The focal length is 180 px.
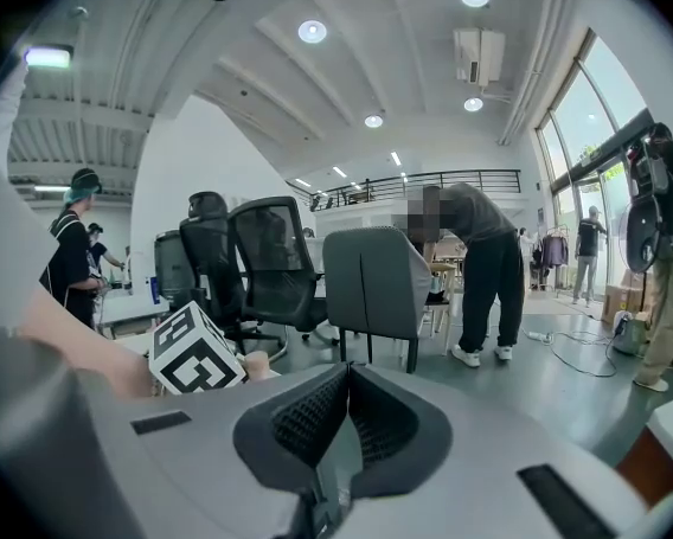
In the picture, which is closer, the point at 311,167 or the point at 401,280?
the point at 401,280

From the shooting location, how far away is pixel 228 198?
2.523 meters

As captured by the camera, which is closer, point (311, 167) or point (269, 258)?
point (269, 258)

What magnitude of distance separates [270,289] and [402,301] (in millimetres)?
673

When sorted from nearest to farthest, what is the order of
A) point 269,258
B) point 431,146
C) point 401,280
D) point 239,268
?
point 401,280 < point 269,258 < point 239,268 < point 431,146

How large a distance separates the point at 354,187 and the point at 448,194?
19.723ft

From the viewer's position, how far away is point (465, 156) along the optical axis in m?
4.366

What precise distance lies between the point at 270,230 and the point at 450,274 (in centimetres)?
117.3

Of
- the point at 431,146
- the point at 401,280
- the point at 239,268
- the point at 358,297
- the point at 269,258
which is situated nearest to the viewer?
the point at 401,280

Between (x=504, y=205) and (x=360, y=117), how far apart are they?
5.548 m

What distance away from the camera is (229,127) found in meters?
2.409

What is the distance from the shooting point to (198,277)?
1.046m

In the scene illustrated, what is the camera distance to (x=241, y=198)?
9.159 ft

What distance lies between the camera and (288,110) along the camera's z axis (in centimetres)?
442.9

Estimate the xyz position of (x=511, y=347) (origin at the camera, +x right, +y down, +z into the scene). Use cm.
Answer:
(128.5, 58.5, 90.3)

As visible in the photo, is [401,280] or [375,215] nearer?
[401,280]

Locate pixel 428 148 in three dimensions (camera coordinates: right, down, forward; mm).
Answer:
(2972, -4053, 4808)

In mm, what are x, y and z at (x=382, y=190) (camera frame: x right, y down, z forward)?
(1608, -2872, 5972)

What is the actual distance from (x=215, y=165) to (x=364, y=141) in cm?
517.8

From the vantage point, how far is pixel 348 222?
6.438 m

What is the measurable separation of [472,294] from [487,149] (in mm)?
6365

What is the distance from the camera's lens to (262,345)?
1.528 metres

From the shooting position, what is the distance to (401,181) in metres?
5.586
